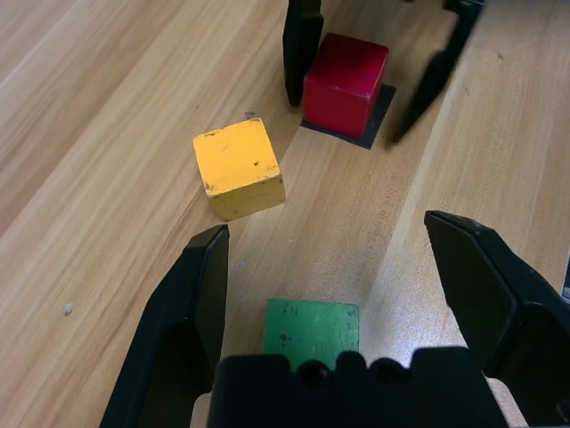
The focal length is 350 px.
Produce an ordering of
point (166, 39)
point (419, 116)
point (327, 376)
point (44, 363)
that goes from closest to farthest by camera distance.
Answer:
point (327, 376), point (44, 363), point (419, 116), point (166, 39)

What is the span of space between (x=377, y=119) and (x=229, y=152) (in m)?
0.10

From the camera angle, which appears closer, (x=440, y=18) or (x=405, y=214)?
(x=405, y=214)

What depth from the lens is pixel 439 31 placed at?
256 mm

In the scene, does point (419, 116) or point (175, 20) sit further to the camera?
point (175, 20)

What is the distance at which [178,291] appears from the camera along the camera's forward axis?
84 millimetres

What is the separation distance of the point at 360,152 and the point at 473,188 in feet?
0.23

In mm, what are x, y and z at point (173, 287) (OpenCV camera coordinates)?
(-27, 18, 86)

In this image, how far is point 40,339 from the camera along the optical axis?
195 millimetres

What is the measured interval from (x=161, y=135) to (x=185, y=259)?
0.17 metres

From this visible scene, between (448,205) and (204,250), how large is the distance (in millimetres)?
162

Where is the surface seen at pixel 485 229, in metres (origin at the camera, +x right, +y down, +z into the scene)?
(0.056, 0.004, 0.097)

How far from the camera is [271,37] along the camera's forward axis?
0.27 m

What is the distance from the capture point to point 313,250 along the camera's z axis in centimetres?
20.3

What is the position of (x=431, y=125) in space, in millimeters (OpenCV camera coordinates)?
(96, -59, 229)

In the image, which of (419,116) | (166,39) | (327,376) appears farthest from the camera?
(166,39)

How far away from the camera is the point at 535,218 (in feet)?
0.66

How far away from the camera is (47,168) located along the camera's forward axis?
236 mm

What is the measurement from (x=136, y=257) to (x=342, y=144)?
0.475 feet

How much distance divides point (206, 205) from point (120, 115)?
0.323 feet

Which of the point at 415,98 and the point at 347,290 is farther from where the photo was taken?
the point at 415,98

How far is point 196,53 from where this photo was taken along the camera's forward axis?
10.44 inches

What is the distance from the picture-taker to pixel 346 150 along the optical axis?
0.23m
